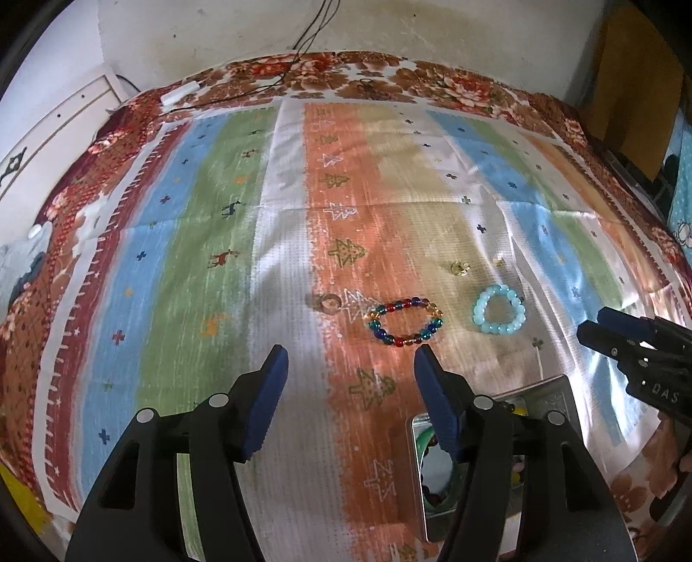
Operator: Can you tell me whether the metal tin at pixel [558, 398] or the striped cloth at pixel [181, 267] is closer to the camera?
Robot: The metal tin.
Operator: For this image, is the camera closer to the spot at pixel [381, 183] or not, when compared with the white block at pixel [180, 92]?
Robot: Yes.
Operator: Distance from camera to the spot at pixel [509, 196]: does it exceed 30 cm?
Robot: Yes.
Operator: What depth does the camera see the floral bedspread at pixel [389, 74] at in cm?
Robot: Approximately 65.4 cm.
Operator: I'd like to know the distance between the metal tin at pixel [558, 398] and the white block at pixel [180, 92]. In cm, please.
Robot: Approximately 111.8 cm.
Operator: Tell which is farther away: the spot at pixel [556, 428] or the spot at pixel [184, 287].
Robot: The spot at pixel [184, 287].
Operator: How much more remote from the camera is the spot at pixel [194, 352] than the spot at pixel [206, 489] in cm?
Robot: Approximately 16.7 cm.
